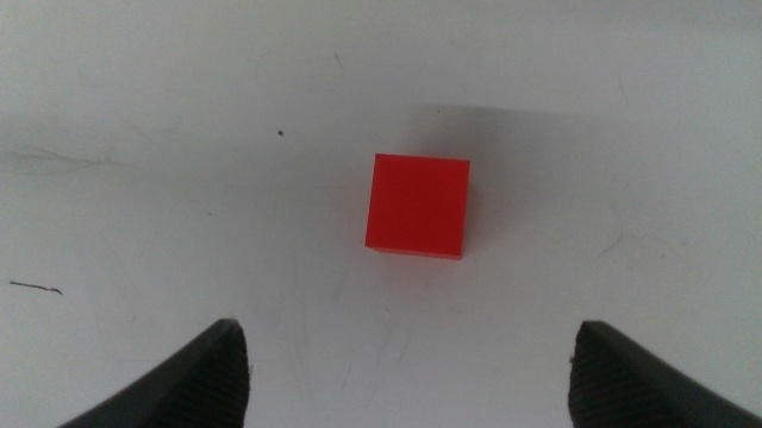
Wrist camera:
[request] Tell me how wide the red cube @ column 419, row 192 is.
Options: 49 mm | 78 mm | 124 mm
[reply] 49 mm
